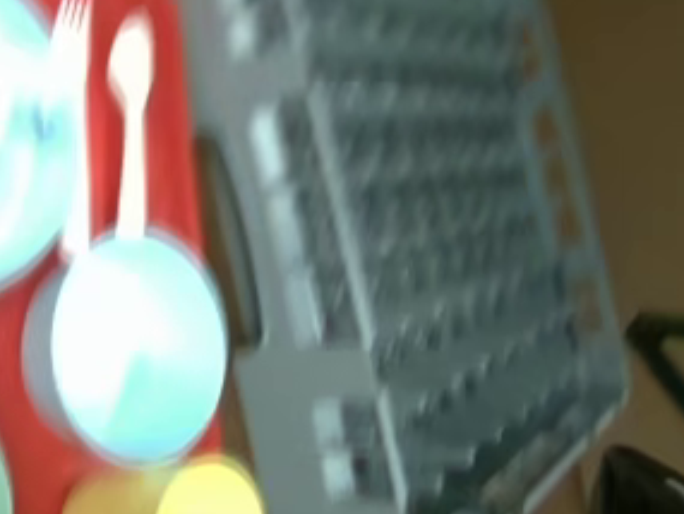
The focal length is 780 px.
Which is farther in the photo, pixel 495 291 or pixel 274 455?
pixel 495 291

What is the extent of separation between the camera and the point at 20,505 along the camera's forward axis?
14.45 inches

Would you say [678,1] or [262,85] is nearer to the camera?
[262,85]

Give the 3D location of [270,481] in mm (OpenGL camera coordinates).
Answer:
(-48, -145, -513)

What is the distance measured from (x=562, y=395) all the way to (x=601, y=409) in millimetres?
38

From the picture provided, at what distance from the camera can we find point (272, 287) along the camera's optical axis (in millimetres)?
497

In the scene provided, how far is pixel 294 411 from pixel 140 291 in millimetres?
130

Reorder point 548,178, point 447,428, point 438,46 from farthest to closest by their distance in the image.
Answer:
point 548,178, point 438,46, point 447,428

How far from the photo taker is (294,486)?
0.506 m

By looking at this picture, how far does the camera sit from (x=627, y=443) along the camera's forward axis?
97.8 cm

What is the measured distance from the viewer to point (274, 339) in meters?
0.501

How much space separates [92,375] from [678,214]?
73.6 centimetres

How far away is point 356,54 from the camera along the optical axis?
0.626m

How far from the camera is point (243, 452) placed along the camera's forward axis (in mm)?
508

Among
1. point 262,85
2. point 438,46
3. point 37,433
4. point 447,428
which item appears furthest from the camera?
point 438,46

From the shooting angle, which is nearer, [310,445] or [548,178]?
[310,445]

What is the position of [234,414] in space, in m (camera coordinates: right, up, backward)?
(-0.071, -0.102, -0.507)

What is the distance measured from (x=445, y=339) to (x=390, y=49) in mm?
254

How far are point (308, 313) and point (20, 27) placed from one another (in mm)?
239

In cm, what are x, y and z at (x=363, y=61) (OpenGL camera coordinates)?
(1.6, 15.9, -63.6)

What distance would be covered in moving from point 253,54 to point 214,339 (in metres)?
0.179

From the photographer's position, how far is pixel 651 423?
3.162ft

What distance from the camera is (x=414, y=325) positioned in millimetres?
664
